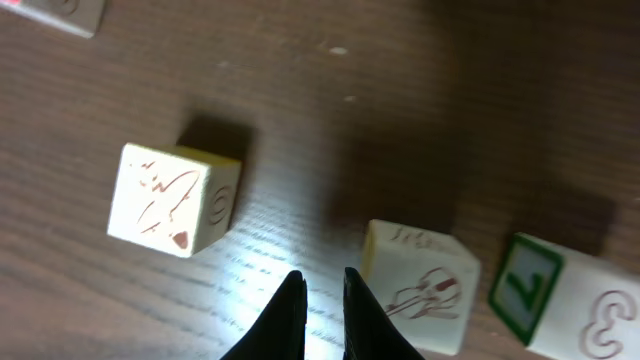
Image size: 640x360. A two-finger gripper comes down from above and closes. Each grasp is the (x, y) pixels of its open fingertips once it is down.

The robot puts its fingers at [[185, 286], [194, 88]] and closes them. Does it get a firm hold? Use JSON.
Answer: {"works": true}

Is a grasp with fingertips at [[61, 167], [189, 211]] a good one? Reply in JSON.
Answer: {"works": false, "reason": "finger_hits_object"}

